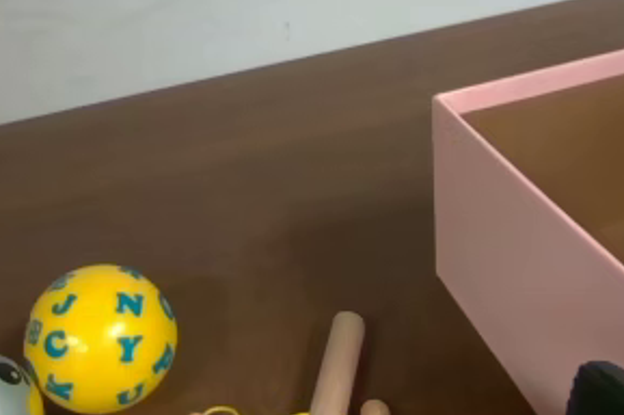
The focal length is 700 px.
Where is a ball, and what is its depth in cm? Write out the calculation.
Pixel: (100, 327)
Endpoints: (37, 377), (164, 300)
Size in pixels = sqrt((164 - 37)**2 + (377 - 300)**2) = 149 px
Real size ~ 6.0 cm
Distance = focal length * real size / size in pixels = 700 * 6.0 / 149 = 28.2 cm
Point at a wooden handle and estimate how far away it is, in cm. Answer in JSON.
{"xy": [346, 336], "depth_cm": 31.3}
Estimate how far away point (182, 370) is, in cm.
33.3
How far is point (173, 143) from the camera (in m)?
0.530
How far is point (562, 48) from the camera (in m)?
0.568
